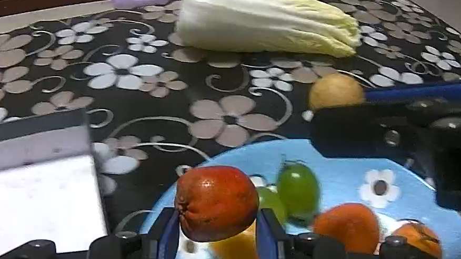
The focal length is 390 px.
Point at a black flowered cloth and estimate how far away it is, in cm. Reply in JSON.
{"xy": [8, 75], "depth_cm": 37.7}
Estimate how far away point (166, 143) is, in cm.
30.7
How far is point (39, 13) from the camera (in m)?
1.551
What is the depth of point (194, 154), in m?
0.301
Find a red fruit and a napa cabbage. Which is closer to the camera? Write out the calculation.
Red fruit: at (216, 202), depth ≈ 14.8 cm
Napa cabbage: at (261, 15), depth ≈ 38.3 cm
Compare the depths: 14.8 < 38.3
Closer to the camera: red fruit
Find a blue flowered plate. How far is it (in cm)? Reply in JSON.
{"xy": [419, 188], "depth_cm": 23.6}
